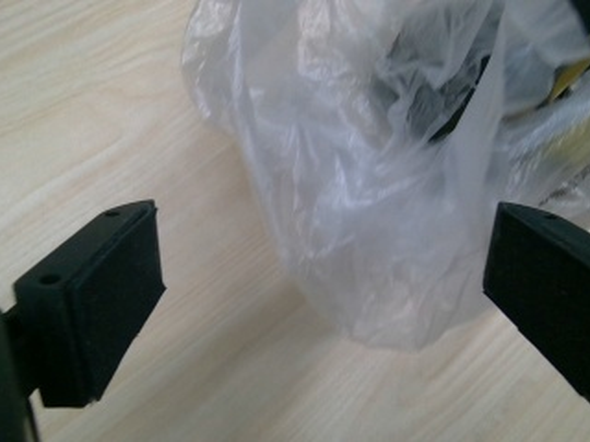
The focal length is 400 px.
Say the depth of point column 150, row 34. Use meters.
0.18
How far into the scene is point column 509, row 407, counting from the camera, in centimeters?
17
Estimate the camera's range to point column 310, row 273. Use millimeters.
164
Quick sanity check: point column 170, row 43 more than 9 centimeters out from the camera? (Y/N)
Y
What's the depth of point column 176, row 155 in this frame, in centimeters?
17
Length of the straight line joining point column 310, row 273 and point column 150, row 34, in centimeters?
13
